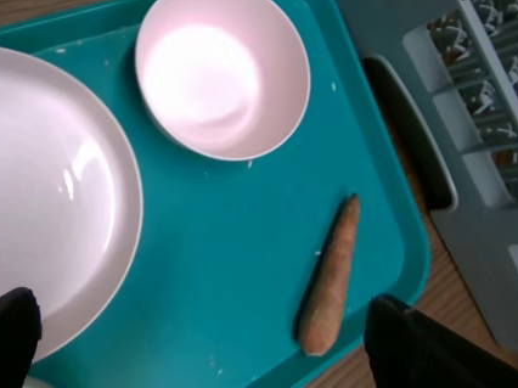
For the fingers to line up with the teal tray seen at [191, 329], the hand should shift 0.8 centimetres left.
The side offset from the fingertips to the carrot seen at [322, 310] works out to 8.7 centimetres right.
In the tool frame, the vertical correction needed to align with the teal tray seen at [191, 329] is 14.9 centimetres down.
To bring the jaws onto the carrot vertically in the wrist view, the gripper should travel 14.6 centimetres down.
